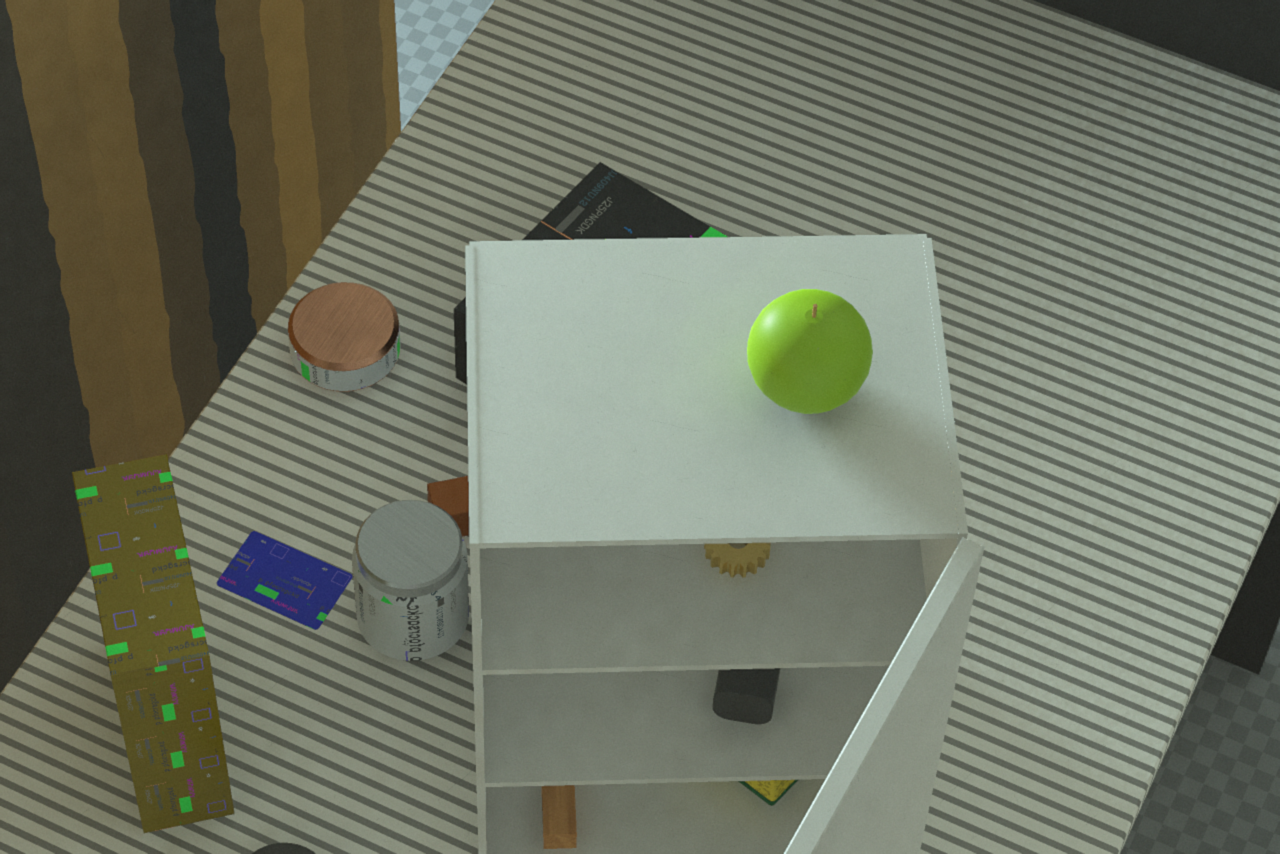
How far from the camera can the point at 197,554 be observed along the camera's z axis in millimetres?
2325

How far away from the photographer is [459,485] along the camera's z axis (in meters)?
2.329

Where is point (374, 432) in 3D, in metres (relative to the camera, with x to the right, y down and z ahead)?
(-0.201, 0.004, 2.394)

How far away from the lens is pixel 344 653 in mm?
2280

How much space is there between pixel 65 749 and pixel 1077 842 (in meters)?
0.714

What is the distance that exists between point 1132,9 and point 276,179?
84.9cm

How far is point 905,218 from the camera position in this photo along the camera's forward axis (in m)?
2.530

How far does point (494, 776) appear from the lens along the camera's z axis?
2057 mm

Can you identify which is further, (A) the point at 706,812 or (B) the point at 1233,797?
(B) the point at 1233,797

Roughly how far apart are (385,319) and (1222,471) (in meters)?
0.647

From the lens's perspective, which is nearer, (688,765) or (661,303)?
(661,303)

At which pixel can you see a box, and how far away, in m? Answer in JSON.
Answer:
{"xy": [154, 642], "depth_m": 2.033}

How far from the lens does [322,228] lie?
316.3 centimetres

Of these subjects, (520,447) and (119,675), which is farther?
(119,675)

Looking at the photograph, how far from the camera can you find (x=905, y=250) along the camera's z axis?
1.959 m

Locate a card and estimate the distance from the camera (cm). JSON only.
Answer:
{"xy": [284, 580], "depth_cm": 231.3}

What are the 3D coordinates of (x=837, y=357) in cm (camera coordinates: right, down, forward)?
(11.5, -4.0, 183.5)

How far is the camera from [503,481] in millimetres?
1849

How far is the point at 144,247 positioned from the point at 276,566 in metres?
0.553
